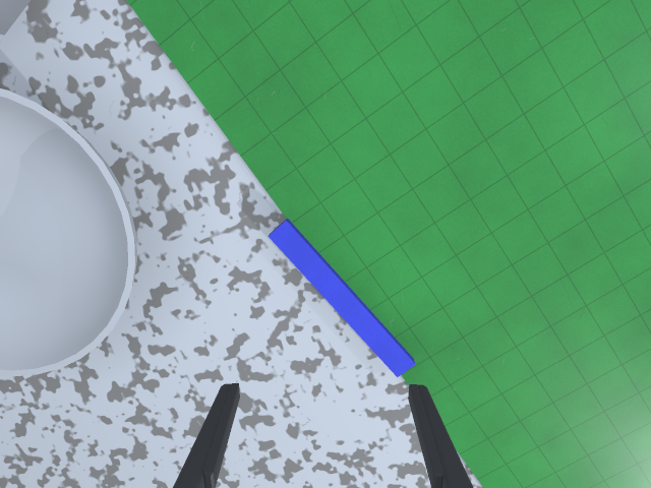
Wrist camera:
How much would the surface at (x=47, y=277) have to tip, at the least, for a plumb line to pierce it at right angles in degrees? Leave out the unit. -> 0
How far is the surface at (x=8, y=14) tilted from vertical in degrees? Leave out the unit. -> 0
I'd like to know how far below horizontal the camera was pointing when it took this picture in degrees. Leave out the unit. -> 76
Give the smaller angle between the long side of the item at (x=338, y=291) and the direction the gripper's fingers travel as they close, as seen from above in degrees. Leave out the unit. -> 49
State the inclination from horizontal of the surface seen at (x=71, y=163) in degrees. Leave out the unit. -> 30
